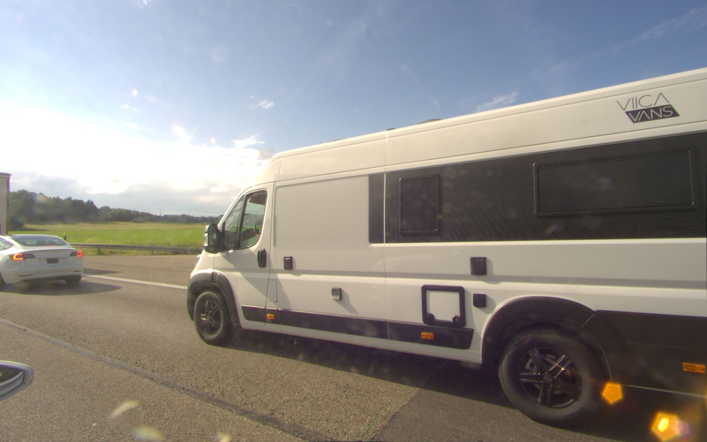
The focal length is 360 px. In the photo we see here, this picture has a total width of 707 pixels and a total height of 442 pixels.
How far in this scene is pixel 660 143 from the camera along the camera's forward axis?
8.01 feet

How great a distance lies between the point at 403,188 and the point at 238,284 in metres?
2.45

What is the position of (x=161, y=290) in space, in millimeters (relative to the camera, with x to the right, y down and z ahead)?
(-5018, 1559, 9402)

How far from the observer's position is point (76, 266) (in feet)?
33.6

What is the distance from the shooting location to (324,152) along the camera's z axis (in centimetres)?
399

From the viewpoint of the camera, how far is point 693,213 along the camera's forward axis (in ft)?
7.47

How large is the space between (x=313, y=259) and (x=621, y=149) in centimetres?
281

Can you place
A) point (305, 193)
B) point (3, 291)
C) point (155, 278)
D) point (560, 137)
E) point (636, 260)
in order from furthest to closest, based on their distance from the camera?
1. point (155, 278)
2. point (3, 291)
3. point (305, 193)
4. point (560, 137)
5. point (636, 260)

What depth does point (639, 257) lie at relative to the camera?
2.46 m

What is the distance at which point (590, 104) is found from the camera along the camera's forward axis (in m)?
2.71

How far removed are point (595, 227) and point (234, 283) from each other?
387cm

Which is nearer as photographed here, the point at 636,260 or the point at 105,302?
the point at 636,260

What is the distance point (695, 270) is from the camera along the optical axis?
231 centimetres

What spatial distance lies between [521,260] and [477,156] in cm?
90

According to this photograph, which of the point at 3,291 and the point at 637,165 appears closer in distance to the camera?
the point at 637,165

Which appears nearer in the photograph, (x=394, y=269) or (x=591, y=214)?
(x=591, y=214)

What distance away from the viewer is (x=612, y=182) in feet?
13.4

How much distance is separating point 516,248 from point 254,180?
3.11m

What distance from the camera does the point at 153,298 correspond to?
325 inches

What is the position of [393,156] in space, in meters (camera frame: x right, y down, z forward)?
(0.38, -0.67, 3.50)

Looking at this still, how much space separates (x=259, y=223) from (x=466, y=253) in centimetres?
256

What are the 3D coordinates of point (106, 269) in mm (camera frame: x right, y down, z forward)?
(-9789, 1594, 14279)

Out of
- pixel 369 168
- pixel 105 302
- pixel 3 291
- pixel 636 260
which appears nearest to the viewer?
pixel 636 260
